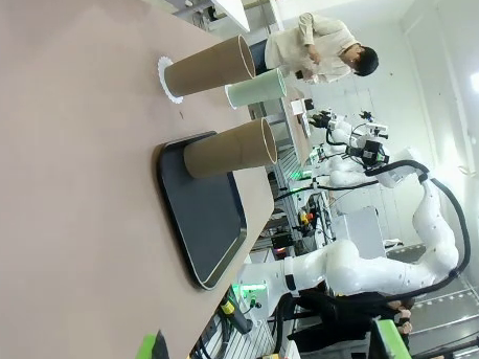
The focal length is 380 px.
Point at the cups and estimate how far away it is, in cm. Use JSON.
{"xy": [230, 149], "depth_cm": 64.5}
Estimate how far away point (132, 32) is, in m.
0.573
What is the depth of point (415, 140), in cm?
559.9
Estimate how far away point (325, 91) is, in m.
5.603
